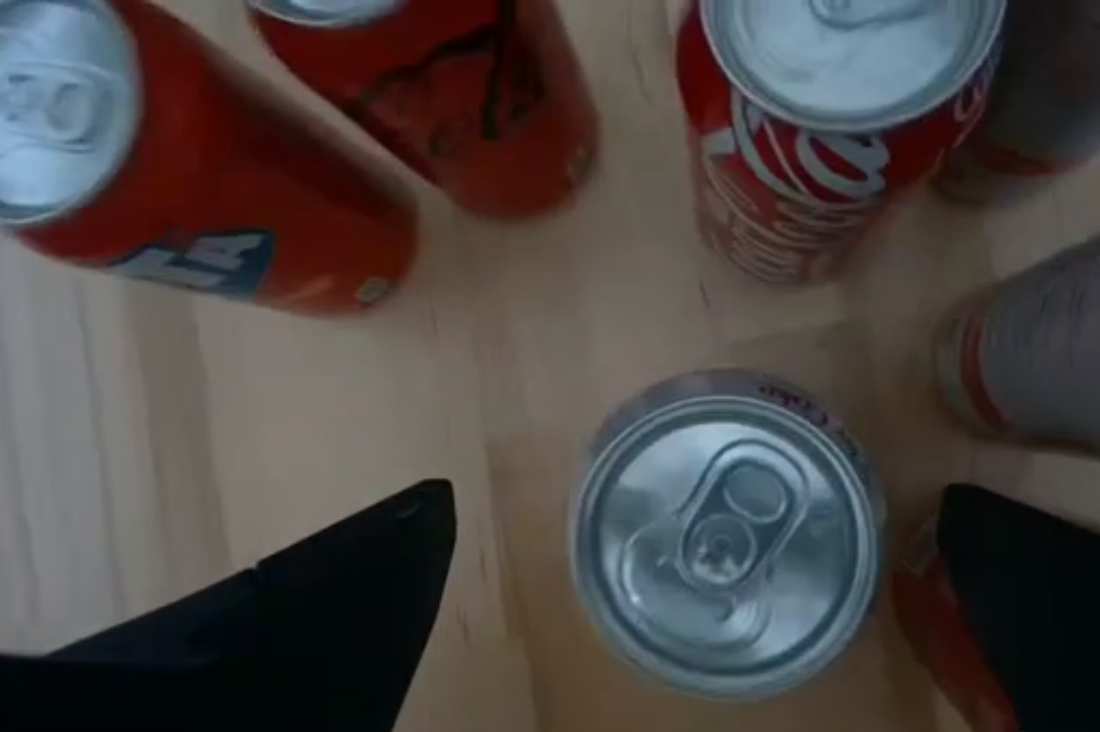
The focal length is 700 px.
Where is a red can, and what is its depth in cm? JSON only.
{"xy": [163, 176], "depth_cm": 15.3}
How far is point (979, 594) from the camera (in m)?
0.10
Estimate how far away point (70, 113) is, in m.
0.15
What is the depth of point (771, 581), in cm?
12.6
